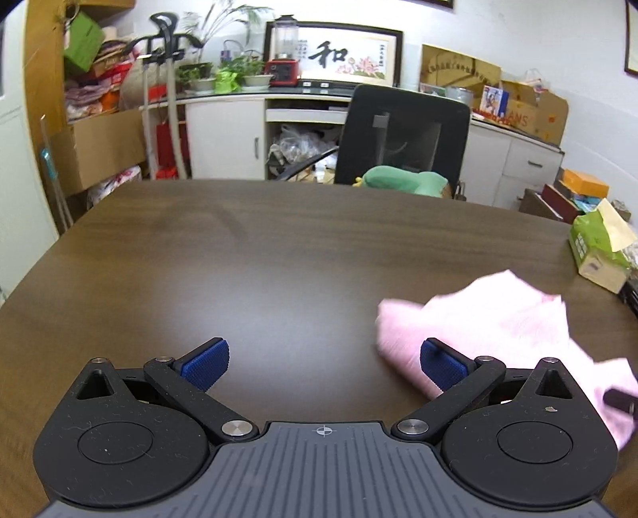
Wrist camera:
[INFO] Euclidean distance the towel at (491, 319) to the black office chair at (401, 140) (mm): 852
[INFO] the black office chair at (401, 140) range from camera (mm): 912
[INFO] the towel at (491, 319) depth from viewpoint (mm): 216
